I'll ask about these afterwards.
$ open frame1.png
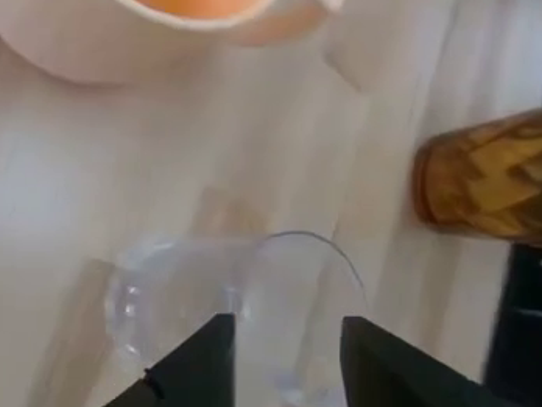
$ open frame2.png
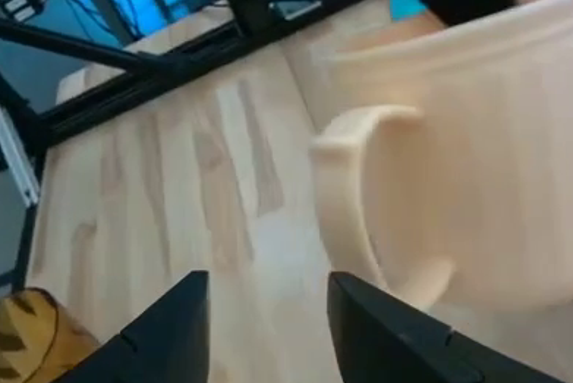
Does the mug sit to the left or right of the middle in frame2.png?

right

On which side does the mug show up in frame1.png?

left

